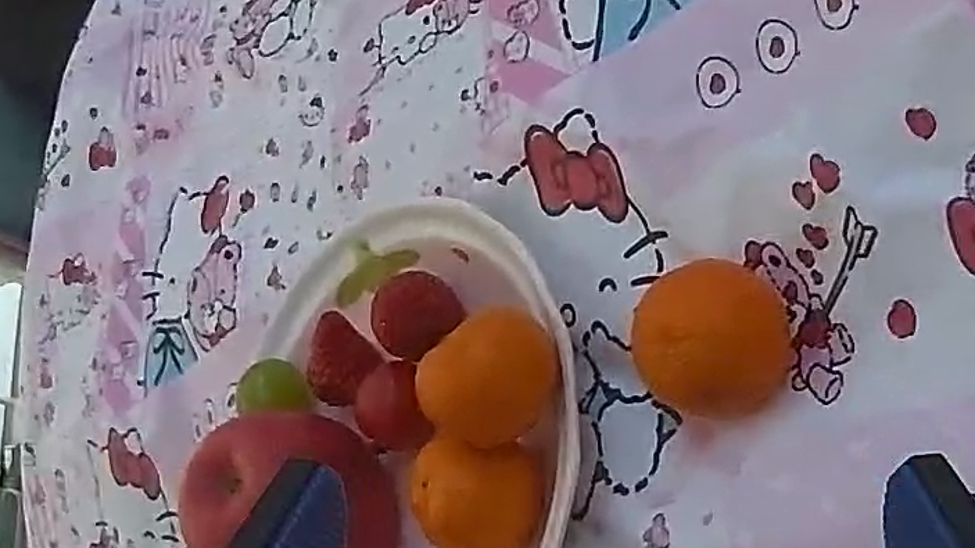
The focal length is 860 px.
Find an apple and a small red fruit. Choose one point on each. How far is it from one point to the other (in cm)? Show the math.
Apple: pixel (228, 471), depth ≈ 28.1 cm
Small red fruit: pixel (412, 307), depth ≈ 30.4 cm
Gap in the image plane ≈ 9.0 cm
Depth gap = 30.4 - 28.1 = 2.3 cm
Straight-line distance = √(gap in the image plane² + depth gap²) = √(9.0² + 2.3²) = 9.3 cm
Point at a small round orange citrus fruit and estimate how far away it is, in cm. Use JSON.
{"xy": [475, 501], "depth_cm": 25.1}
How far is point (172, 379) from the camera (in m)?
0.414
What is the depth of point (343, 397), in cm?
32.9
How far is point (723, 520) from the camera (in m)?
0.217
